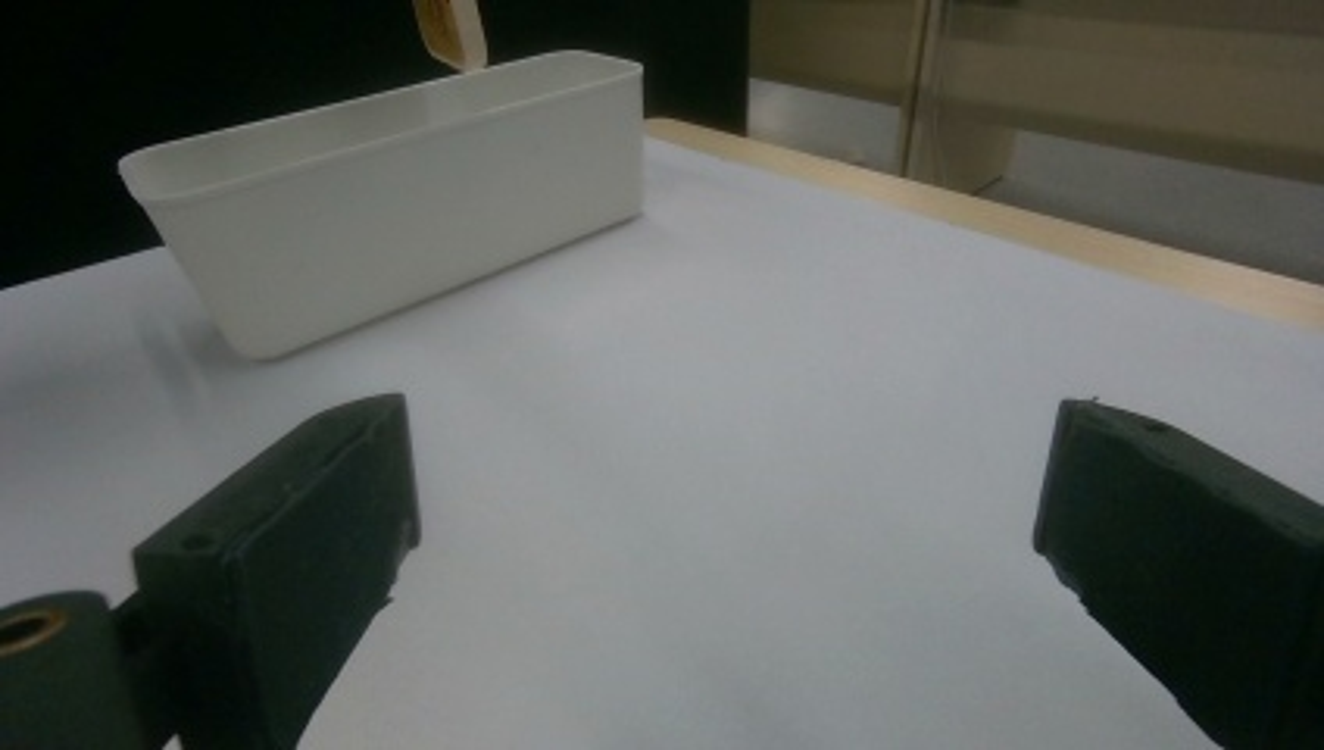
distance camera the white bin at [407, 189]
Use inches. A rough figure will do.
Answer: Around 14 inches
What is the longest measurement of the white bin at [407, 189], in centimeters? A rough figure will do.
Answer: Around 26 centimeters
